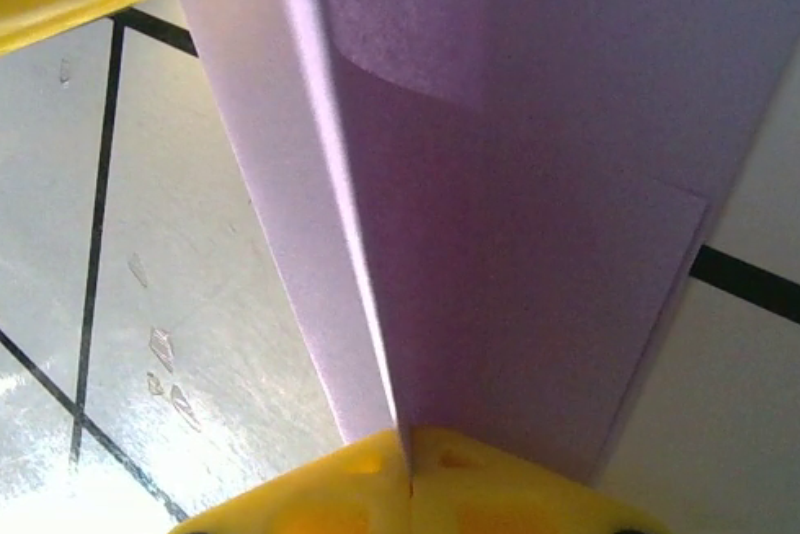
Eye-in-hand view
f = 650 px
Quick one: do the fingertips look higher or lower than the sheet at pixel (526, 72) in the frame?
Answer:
lower
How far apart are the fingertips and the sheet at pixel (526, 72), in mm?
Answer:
57
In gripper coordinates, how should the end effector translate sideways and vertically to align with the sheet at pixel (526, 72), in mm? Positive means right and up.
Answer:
(14, 54)
